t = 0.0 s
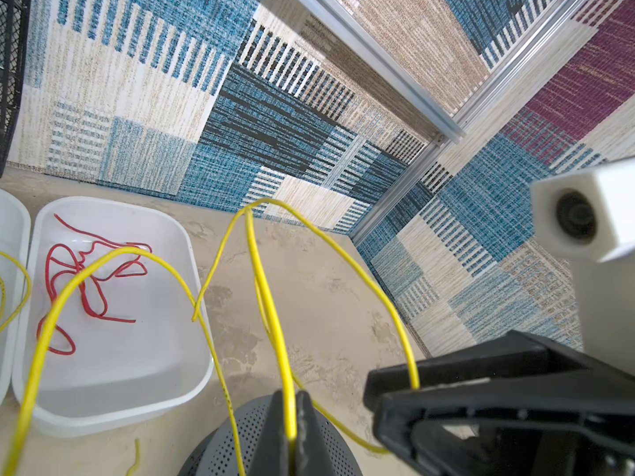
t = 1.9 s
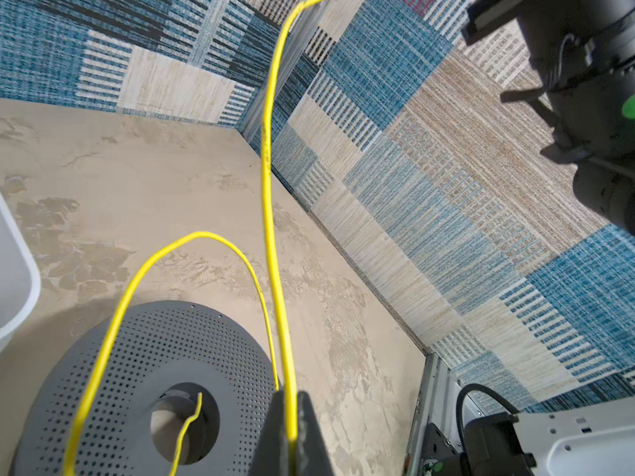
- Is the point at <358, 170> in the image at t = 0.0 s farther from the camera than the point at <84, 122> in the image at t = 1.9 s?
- Yes.
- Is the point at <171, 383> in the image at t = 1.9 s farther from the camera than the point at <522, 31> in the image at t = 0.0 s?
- No.
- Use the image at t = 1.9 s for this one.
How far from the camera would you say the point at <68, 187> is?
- Approx. 13.8 inches.
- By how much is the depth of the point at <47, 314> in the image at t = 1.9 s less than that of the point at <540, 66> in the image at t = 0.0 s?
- 16.9 inches.
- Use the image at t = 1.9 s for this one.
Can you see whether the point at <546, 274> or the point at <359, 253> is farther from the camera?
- The point at <359, 253>.
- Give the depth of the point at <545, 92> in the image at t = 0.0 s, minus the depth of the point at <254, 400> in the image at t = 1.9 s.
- 16.0 inches.
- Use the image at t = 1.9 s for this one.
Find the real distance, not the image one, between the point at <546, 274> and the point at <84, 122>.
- Approx. 33.4 inches.
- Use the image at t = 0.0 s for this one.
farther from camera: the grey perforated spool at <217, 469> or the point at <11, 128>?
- The point at <11, 128>.
